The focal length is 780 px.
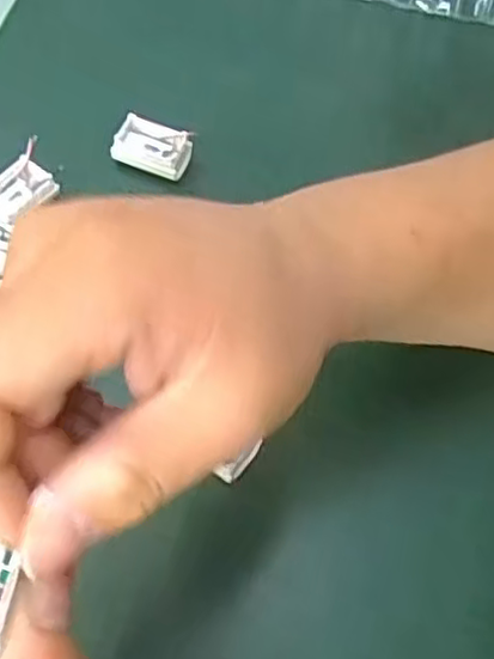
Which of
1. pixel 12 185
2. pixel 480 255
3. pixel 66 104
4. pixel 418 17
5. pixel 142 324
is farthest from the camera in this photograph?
pixel 66 104

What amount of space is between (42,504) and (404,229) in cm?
13.7

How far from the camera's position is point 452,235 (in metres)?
0.255

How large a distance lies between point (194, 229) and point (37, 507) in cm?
7.4

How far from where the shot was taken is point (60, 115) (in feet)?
1.795

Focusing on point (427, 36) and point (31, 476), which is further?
point (427, 36)

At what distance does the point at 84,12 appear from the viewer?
0.496 metres

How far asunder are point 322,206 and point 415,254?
1.33 inches

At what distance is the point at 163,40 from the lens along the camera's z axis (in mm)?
502

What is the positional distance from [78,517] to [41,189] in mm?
217

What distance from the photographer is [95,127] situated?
0.553 m

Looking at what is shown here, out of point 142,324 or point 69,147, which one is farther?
point 69,147

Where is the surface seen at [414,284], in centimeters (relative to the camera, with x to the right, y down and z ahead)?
(5.3, -1.4, 24.9)

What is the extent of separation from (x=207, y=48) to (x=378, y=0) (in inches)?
4.29

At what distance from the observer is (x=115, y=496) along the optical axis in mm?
180

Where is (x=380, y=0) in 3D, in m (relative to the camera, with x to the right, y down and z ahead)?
(0.078, -0.191, 0.463)

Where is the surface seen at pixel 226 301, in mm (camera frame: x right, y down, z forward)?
(-5, -6, 185)

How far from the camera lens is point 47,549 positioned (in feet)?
0.574

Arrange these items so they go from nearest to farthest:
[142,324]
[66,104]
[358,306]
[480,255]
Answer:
[142,324] → [358,306] → [480,255] → [66,104]

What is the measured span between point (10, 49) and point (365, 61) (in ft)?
0.754

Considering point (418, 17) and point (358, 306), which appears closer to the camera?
point (358, 306)

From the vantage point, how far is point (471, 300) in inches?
10.79

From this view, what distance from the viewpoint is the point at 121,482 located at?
0.589ft
